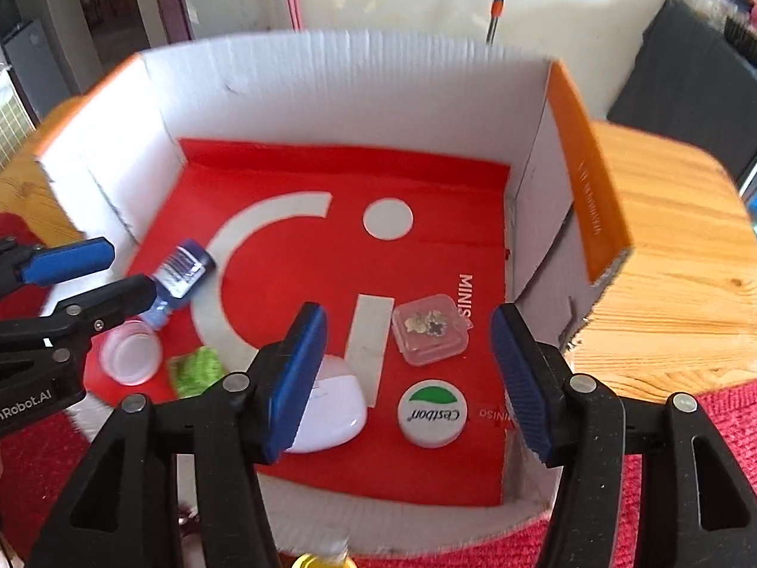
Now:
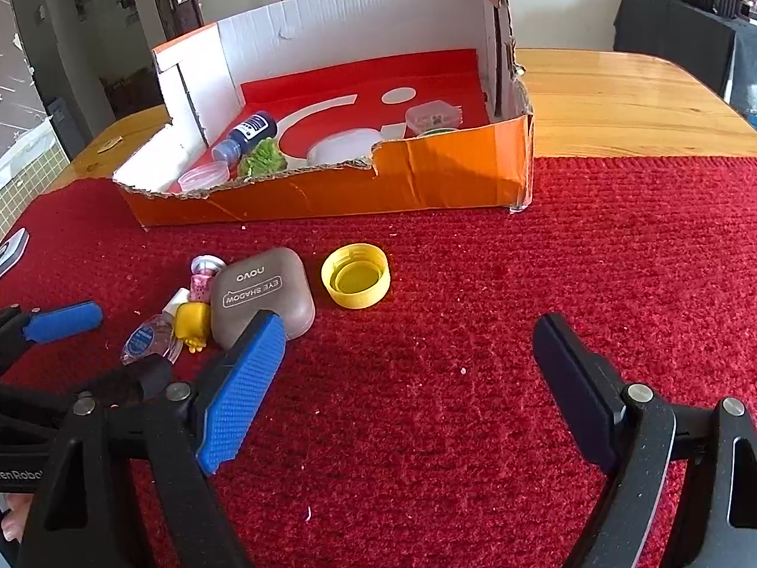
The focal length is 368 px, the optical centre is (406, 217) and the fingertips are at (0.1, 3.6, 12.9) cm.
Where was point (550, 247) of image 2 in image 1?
[521, 554]
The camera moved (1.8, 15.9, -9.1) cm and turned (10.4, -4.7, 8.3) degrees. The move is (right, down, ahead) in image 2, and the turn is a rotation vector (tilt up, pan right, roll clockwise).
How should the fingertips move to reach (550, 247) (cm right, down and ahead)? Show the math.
Same point in image 1: (521, 554)
Lens distortion: too large to triangulate
Estimated depth ≈ 17.0 cm
Right of the camera ≈ 7.0 cm
Down from the camera ≈ 1.4 cm
From the fingertips = (right, down, depth) - fingertips = (7.0, 1.4, 17.0) - (0.1, 3.6, 12.9) = (6.9, -2.2, 4.1) cm
Would closing now pinch that exact spot? no
